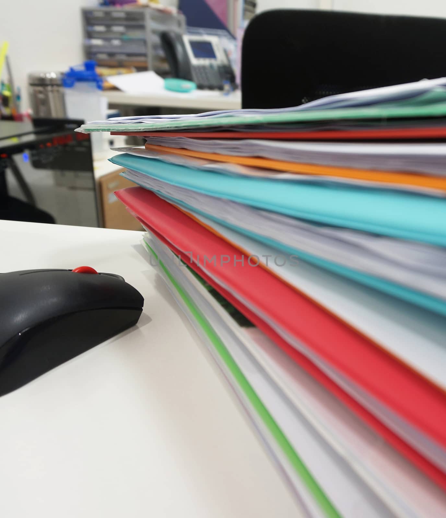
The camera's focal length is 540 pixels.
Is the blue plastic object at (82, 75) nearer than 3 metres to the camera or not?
yes
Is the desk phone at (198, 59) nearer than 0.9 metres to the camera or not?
no
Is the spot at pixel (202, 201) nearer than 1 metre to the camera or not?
yes
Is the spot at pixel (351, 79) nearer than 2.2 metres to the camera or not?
yes
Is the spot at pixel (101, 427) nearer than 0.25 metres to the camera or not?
no
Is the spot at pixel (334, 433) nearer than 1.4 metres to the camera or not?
yes
